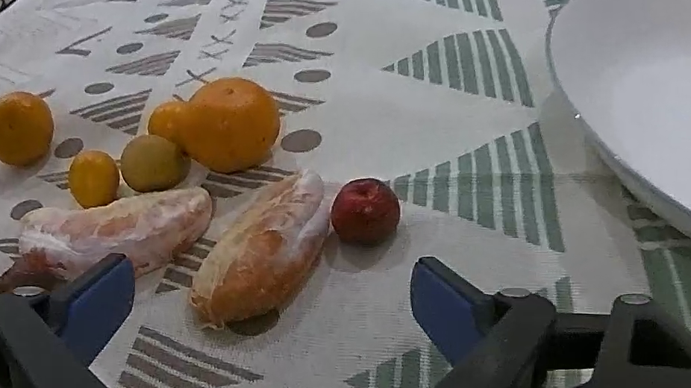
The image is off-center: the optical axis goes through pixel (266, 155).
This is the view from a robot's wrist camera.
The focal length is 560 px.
Can you work out the 3D position of the peeled citrus segment relative to the camera? Please use x right, y down, z forward and give the numbers in millimeters. Answer: (-3, 39, 184)
